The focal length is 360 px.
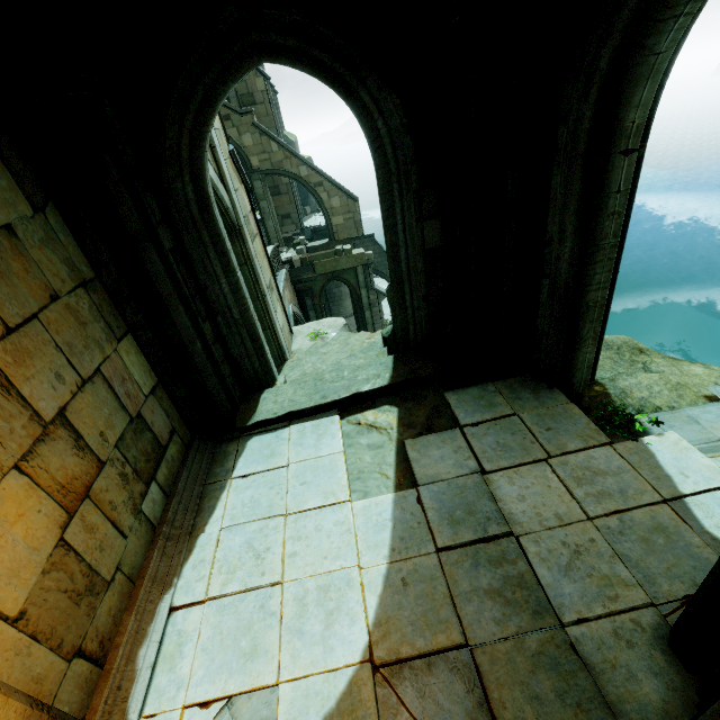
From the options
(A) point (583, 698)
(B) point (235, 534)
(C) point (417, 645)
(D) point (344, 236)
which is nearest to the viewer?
(A) point (583, 698)

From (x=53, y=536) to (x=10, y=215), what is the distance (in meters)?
2.77

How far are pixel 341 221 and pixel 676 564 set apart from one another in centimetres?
2333

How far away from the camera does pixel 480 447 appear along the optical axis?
183 inches

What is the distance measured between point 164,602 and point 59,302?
316 cm

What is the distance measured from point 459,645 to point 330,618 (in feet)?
3.77

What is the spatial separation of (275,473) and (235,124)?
2182cm

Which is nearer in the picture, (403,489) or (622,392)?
(403,489)

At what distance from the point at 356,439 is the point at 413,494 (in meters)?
1.29

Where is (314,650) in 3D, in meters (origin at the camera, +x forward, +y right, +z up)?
(3.12, -0.40, -2.52)

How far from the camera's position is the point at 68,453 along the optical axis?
3.21 meters

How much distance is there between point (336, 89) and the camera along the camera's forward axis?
4.56m

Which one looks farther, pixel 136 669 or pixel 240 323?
pixel 240 323

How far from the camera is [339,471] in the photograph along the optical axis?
4.71m

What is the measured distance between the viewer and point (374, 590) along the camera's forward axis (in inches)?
135

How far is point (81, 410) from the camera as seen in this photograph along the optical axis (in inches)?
137

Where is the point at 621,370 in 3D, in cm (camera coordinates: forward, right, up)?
(559, 406, -17)

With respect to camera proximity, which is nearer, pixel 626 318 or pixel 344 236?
pixel 344 236

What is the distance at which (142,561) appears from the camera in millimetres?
3836

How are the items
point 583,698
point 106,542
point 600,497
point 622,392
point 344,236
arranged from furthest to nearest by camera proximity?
point 344,236
point 622,392
point 600,497
point 106,542
point 583,698

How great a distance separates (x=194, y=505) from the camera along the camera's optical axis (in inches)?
181

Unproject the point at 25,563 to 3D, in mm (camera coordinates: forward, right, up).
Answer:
(2627, -2442, -1482)

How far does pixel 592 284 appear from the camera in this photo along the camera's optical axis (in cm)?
432
